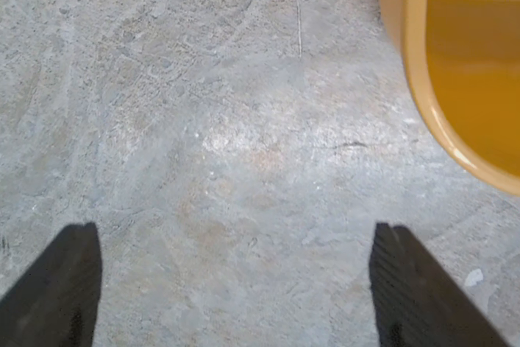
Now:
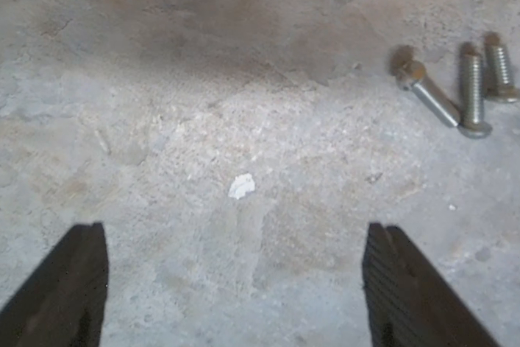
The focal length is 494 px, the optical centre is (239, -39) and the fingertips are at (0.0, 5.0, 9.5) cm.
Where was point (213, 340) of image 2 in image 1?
out of view
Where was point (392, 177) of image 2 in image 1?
out of view
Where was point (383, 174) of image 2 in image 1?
out of view
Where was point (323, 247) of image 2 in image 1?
out of view
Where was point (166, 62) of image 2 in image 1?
[422, 198]
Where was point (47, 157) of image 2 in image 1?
[335, 269]
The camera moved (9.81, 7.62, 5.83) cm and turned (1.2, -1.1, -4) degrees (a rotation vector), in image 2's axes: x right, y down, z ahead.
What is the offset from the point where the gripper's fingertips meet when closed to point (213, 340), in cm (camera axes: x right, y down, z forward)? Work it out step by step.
Same point in image 1: out of view, so can't triangulate
Depth ≈ 16.3 cm
Right of the camera ≈ -0.8 cm
Down from the camera ≈ 11.7 cm
From the fingertips = (right, down, depth) - fingertips = (-0.8, 11.7, 16.3) - (0.0, 5.0, 9.5) = (-0.8, 6.7, 6.8) cm
Between the fingers? no
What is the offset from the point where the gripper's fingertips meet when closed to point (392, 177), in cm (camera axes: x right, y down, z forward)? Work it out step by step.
Same point in image 1: out of view, so can't triangulate
Depth ≈ 15.4 cm
Right of the camera ≈ 4.8 cm
Down from the camera ≈ 6.3 cm
From the fingertips = (right, down, depth) - fingertips = (4.8, 6.3, 15.4) - (0.0, 5.0, 9.5) = (4.8, 1.3, 5.9) cm
Between the fingers? no
